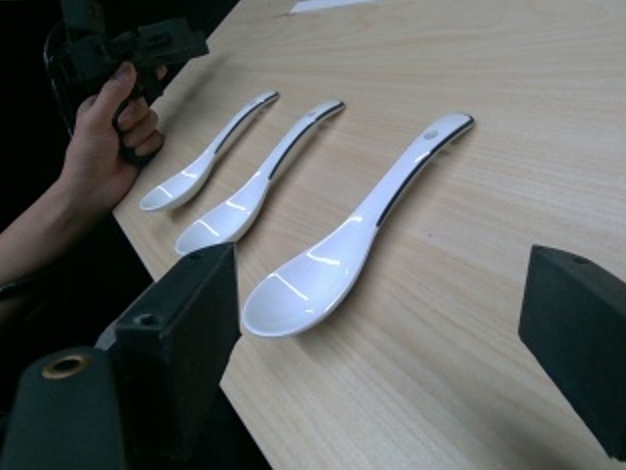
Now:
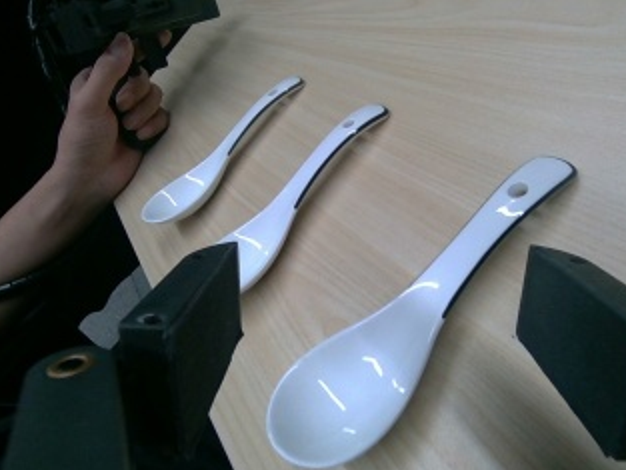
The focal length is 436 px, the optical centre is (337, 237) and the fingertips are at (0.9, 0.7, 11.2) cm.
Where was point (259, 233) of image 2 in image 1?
[239, 201]
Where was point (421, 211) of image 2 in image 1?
[365, 167]
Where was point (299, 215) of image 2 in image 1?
[272, 187]
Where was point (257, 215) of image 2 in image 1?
[237, 191]
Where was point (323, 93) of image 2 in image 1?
[293, 100]
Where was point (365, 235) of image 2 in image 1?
[323, 192]
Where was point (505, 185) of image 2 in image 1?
[422, 133]
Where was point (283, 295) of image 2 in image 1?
[258, 246]
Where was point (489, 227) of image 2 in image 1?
[408, 163]
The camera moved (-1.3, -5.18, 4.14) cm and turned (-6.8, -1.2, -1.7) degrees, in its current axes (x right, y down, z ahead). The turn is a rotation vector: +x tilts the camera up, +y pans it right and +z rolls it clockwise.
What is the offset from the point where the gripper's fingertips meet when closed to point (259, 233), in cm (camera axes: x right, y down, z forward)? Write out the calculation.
In image 1: (239, 201)
Lens distortion: small
Corrected for the turn = (239, 201) rotated by (6.8, 1.2, 1.7) degrees = (249, 146)
Parallax in y = 146 − 233 = -87 px
Pixels from centre = 146 − 237 = -91 px
Depth = (focal length × move down − pixels from centre × move ahead) ÷ parallax = (436 × (-5.18) − (-91) × 4.14) ÷ (-87) = (-2258.48 − (-376.74)) ÷ (-87) = -1881.74 ÷ (-87) = 21.6 cm
Right of the camera = (x − centre x) × depth ÷ focal length = (259 − 337) × 21.6 ÷ 436 = -3.9 cm
Down from the camera = (y − centre y) × depth ÷ focal length = (233 − 237) × 21.6 ÷ 436 = -0.2 cm
Offset = (right, down, depth) − fingertips = (-3.9, -0.2, 21.6) − (0.9, 0.7, 11.2) = (-4.8, -0.9, 10.4) cm
Would the fingertips close on that exact spot? no
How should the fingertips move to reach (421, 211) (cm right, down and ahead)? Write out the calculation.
In image 1: (365, 167)
Lens distortion: small
Corrected for the turn = (365, 167) rotated by (6.8, 1.2, 1.7) degrees = (378, 114)
Parallax in y = 114 − 211 = -97 px
Pixels from centre = 114 − 237 = -123 px
Depth = (focal length × move down − pixels from centre × move ahead) ÷ parallax = (436 × (-5.18) − (-123) × 4.14) ÷ (-97) = (-2258.48 − (-509.22)) ÷ (-97) = -1749.26 ÷ (-97) = 18.0 cm
Right of the camera = (x − centre x) × depth ÷ focal length = (421 − 337) × 18.0 ÷ 436 = 3.5 cm
Down from the camera = (y − centre y) × depth ÷ focal length = (211 − 237) × 18.0 ÷ 436 = -1.1 cm
Offset = (right, down, depth) − fingertips = (3.5, -1.1, 18.0) − (0.9, 0.7, 11.2) = (2.6, -1.8, 6.8) cm
Would the fingertips close on that exact spot? no
